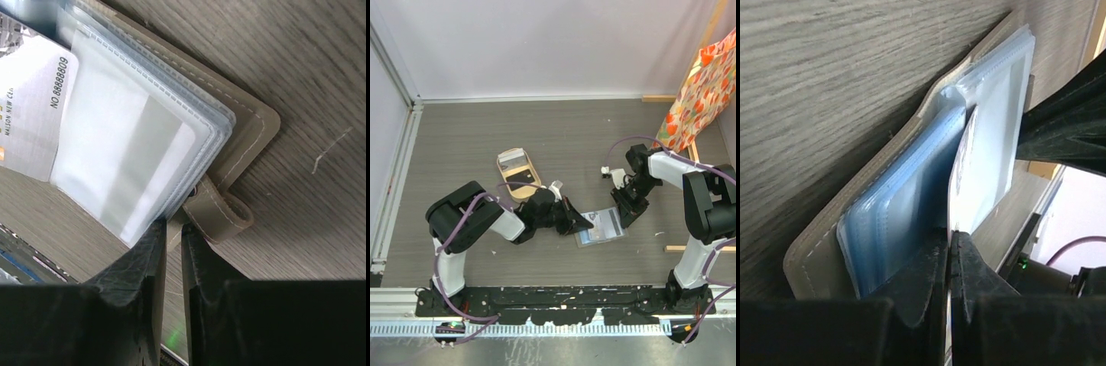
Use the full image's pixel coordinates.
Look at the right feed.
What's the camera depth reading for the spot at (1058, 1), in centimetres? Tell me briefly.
About 25.0 cm from the camera.
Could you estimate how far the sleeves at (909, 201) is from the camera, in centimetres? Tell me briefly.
Roughly 12.3 cm from the viewpoint.
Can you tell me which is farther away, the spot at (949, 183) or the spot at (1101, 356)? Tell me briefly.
It would be the spot at (949, 183).
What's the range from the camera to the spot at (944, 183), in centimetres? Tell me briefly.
That's 14.4 cm.
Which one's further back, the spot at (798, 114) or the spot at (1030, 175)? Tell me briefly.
It's the spot at (1030, 175).
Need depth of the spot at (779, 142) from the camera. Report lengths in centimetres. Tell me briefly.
About 8.4 cm from the camera.
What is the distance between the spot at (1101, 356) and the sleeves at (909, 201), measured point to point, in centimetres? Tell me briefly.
Just about 9.5 cm.
